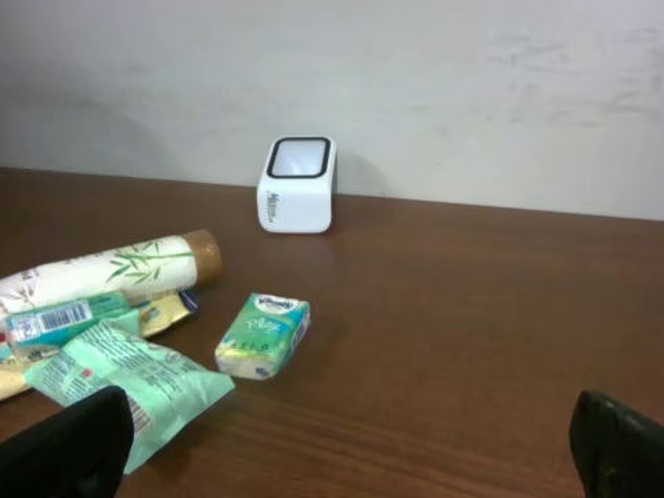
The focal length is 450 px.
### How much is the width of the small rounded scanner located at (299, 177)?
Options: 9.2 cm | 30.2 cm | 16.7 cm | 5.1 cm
9.2 cm

